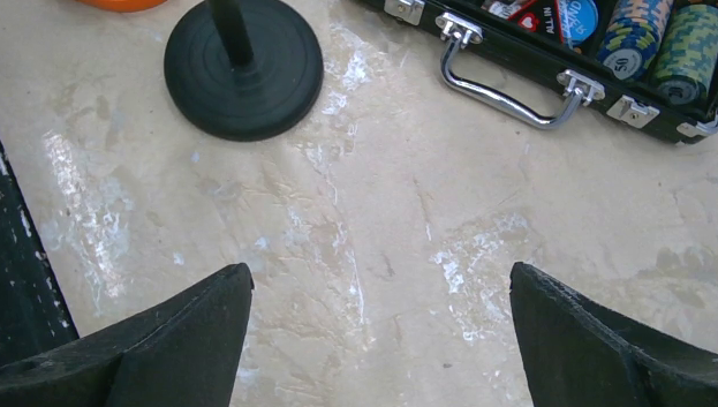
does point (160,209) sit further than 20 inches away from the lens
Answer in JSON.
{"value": false}

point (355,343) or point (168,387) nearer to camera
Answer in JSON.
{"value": "point (168,387)"}

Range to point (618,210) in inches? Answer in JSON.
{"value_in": 14.0}

